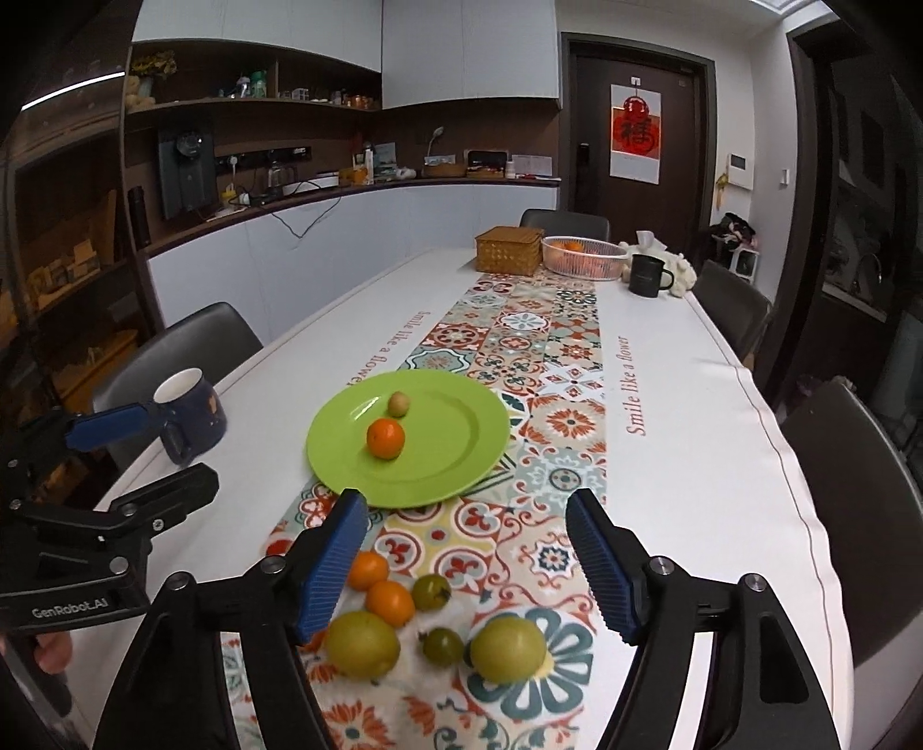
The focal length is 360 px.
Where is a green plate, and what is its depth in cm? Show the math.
Position in the image: (456, 423)
Endpoints: (307, 457), (507, 419)
Size in pixels = sqrt((507 - 307)^2 + (457 - 419)^2) = 204 px
Actual size ≈ 21.5 cm
Depth = focal length * actual size / size in pixels = 360 * 21.5 / 204 = 37.9 cm
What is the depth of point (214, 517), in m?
0.286
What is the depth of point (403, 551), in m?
0.274
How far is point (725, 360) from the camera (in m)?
0.537
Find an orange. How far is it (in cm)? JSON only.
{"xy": [389, 600], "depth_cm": 21.2}
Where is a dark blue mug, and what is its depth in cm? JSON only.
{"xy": [194, 423], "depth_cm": 33.8}
